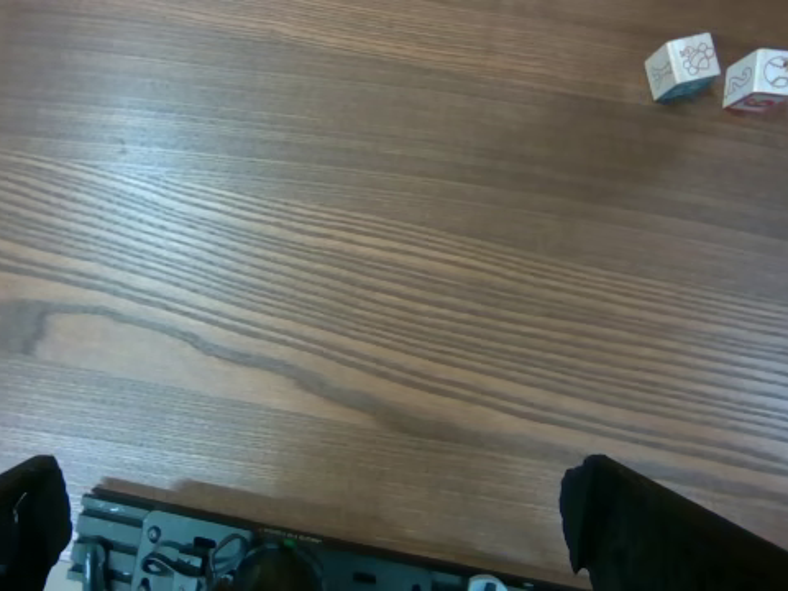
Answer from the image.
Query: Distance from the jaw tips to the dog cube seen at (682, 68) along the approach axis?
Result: 322 mm.
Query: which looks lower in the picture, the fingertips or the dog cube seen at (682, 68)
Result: The fingertips.
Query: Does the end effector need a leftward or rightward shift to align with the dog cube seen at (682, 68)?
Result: Right.
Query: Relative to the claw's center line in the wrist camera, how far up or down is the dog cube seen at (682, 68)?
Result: Up by 54 mm.
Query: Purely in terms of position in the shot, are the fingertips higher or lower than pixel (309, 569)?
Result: Higher.
